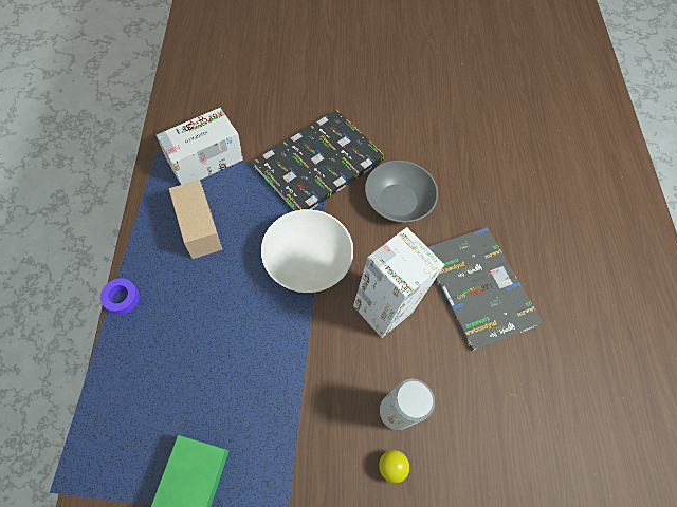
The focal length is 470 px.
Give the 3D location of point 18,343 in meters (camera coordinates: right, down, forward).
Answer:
(-1.011, 0.286, 1.441)

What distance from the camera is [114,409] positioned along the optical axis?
69.6 cm

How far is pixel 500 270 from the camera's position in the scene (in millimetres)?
826

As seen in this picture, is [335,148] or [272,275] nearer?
[272,275]

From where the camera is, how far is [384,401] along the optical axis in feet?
2.24

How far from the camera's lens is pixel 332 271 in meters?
0.81

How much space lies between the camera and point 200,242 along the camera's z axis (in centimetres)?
77.0

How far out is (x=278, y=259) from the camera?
810 millimetres

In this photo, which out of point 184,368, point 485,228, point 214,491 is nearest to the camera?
point 214,491

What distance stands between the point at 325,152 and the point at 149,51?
152.4 cm

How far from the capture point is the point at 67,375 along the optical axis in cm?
141.1

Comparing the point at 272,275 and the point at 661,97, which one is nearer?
the point at 272,275

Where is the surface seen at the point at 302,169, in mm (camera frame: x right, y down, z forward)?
(-69, -158, 882)

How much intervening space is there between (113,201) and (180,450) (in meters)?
1.28

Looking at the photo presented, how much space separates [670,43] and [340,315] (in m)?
2.33

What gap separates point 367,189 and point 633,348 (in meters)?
0.51

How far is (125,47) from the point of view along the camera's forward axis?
2008 mm
